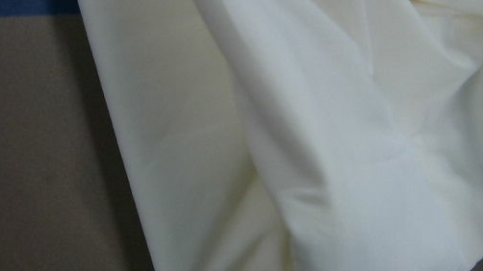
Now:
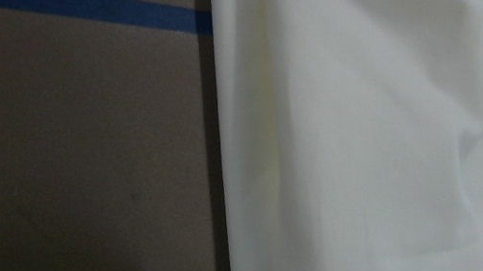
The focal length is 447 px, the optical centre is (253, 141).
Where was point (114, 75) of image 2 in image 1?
out of view
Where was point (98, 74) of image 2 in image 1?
out of view
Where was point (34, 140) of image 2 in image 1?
out of view
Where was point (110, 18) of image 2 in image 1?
out of view
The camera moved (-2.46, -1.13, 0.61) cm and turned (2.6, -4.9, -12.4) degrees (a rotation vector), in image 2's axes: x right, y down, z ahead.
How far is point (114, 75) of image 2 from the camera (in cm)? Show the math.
Match in image 1: out of view, so can't triangulate
Estimated depth ≈ 15.8 cm
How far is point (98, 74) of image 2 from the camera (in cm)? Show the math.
Match in image 1: out of view, so can't triangulate
Estimated depth ≈ 15.5 cm
